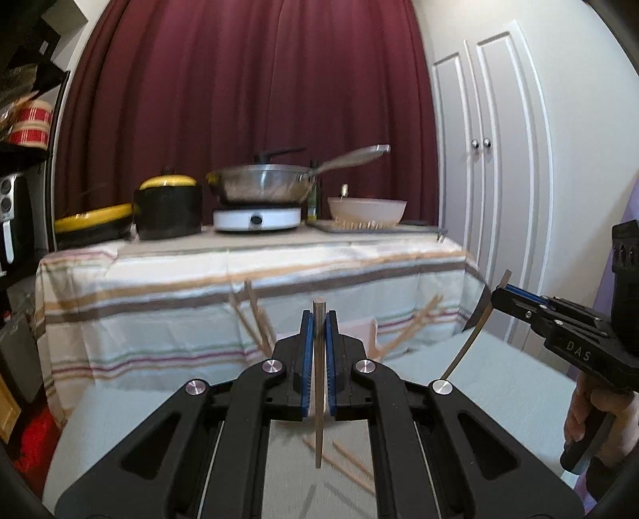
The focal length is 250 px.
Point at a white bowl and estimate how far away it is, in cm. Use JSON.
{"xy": [347, 209], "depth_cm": 63.8}
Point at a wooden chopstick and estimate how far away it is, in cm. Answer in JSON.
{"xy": [327, 458], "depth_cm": 26.1}
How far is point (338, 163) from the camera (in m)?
0.532
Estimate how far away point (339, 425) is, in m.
0.327
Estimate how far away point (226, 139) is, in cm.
85.8
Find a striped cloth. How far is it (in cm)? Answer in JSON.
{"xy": [143, 321], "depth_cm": 41.6}
